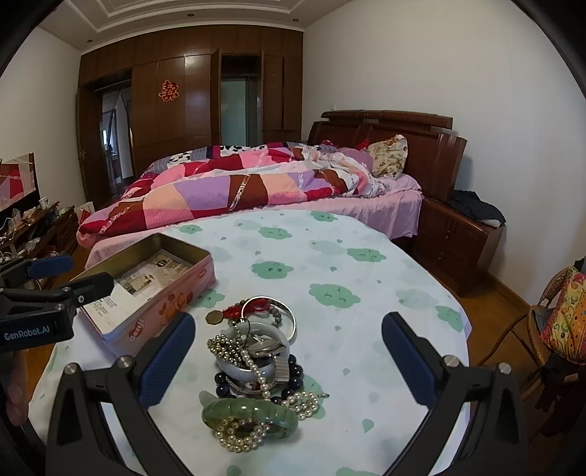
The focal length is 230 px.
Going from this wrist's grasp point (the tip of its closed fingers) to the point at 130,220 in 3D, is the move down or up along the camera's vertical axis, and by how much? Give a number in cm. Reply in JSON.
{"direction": "up", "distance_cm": 16.0}

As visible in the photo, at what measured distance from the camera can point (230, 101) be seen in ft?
10.863

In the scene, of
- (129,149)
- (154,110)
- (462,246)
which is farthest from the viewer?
(129,149)

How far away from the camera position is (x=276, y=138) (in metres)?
3.205

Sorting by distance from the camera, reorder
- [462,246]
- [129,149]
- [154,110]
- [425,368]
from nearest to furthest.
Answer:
[425,368] < [462,246] < [154,110] < [129,149]

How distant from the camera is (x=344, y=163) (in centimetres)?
133.0

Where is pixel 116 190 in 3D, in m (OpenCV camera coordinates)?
(-3.177, -1.111, 3.207)

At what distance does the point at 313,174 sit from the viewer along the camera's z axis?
1.199m

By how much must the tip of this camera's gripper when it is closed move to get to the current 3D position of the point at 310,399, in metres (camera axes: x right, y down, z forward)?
(0.020, 0.094, 0.035)

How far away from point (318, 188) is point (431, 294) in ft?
3.105

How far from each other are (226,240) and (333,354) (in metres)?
0.304

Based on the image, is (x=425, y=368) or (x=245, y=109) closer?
(x=425, y=368)

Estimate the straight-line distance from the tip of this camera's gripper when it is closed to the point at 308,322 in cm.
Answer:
14.5

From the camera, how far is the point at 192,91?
7.873 ft

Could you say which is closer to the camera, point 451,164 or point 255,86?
point 451,164

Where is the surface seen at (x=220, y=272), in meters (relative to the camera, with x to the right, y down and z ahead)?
(-0.105, 0.036, 0.350)

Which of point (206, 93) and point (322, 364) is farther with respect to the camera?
point (206, 93)

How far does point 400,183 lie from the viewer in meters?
1.344

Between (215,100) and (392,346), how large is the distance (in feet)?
11.002

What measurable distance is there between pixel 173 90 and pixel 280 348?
351.5 centimetres

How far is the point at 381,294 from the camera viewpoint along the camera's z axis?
294 mm

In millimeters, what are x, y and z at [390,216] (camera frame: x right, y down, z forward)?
(615, -199, 1212)

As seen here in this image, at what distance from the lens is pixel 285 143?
2254 millimetres

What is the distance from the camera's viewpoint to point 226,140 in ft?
11.887

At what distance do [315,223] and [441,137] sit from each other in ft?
4.619

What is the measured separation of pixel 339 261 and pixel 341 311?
11.3 cm

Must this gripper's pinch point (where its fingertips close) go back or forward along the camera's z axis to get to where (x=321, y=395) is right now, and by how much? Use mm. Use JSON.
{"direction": "forward", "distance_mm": 46}
